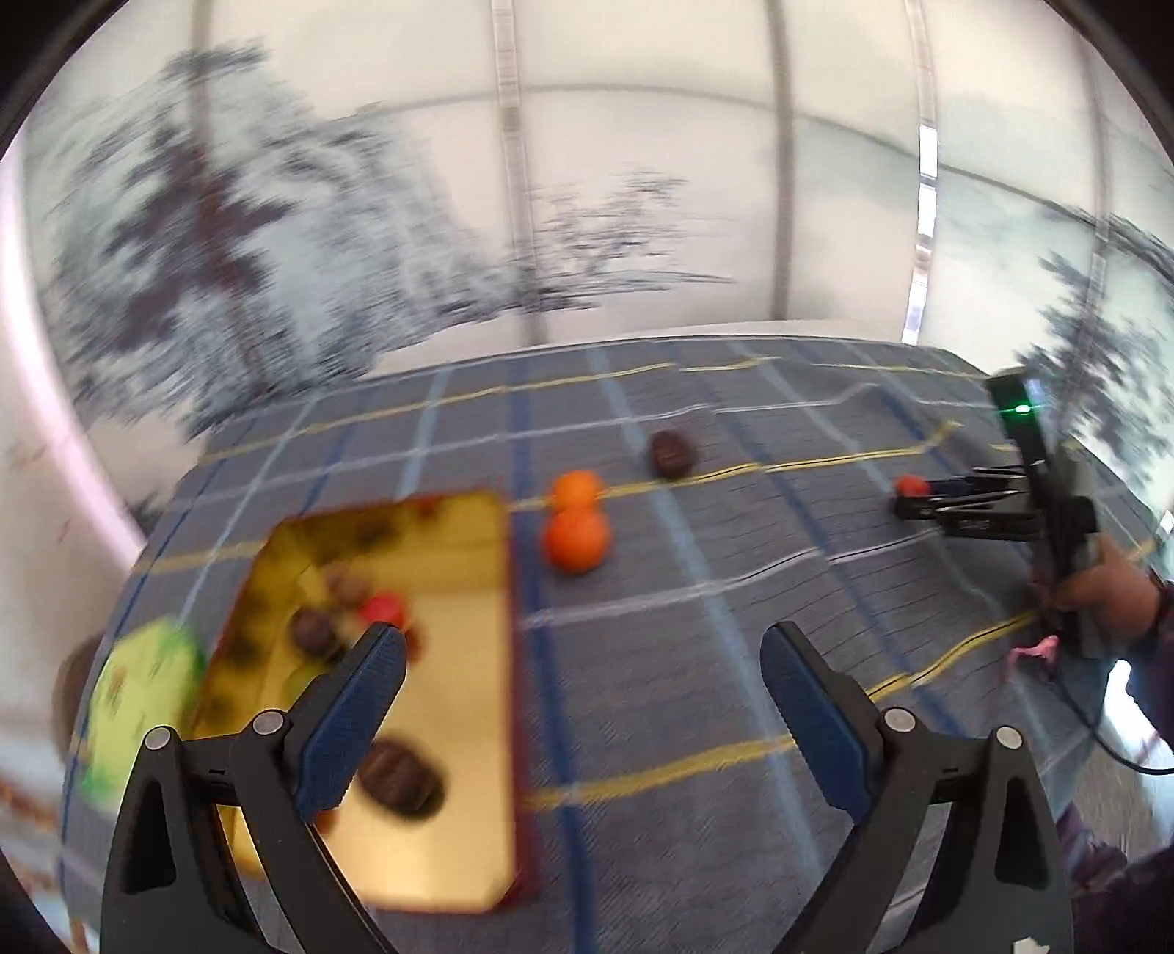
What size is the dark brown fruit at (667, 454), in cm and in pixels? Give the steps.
Actual size ≈ 3.6 cm
Edges: (650, 456), (695, 453)
Apparent size = √((695 - 650)² + (456 - 453)²) = 45 px
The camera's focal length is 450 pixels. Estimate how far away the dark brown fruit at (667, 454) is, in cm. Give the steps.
Depth = focal length · actual size / apparent size = 450 · 3.6 / 45 = 36.0 cm
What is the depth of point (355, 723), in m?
0.07
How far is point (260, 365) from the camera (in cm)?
58.8
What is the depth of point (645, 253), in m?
0.69
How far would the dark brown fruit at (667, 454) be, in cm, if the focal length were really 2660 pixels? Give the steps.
Depth = focal length · actual size / apparent size = 2660 · 3.6 / 45 = 212.8 cm
